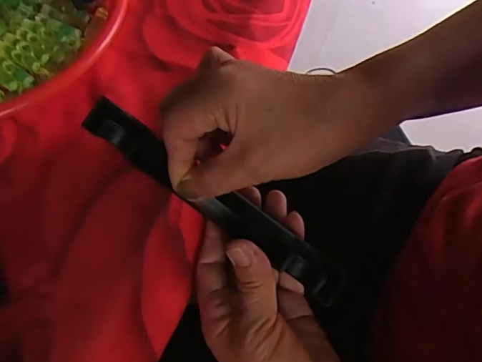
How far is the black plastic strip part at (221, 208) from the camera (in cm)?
31.0
